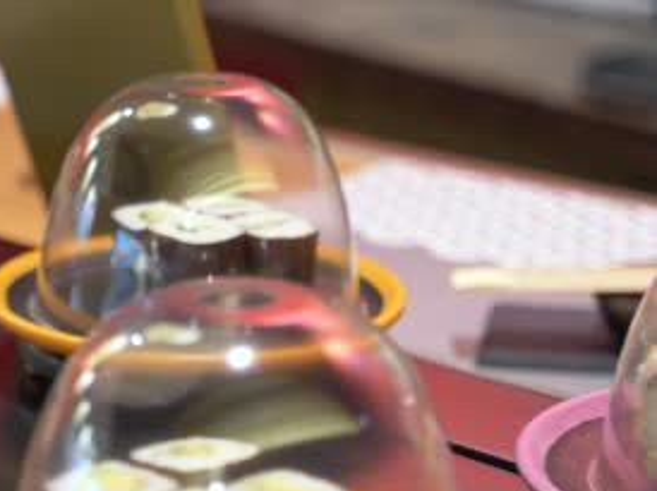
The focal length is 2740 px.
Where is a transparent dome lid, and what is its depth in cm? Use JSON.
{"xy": [193, 197], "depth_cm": 96.2}
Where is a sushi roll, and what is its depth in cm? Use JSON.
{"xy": [195, 458], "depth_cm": 76.2}
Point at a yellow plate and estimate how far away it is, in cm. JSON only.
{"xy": [56, 341], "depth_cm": 92.0}
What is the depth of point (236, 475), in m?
0.757
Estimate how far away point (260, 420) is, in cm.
76.6
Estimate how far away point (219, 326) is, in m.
0.771
